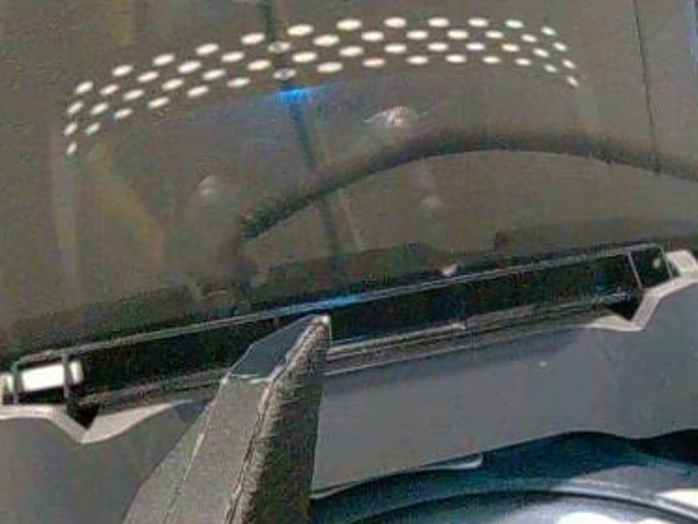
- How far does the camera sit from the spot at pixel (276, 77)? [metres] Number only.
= 0.383
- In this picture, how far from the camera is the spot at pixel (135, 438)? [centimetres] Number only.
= 37.0
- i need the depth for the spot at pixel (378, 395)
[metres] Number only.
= 0.389
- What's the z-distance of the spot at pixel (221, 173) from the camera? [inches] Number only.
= 15.3
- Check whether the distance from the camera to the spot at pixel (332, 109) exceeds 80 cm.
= no
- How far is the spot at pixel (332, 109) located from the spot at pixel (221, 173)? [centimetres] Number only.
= 6.4
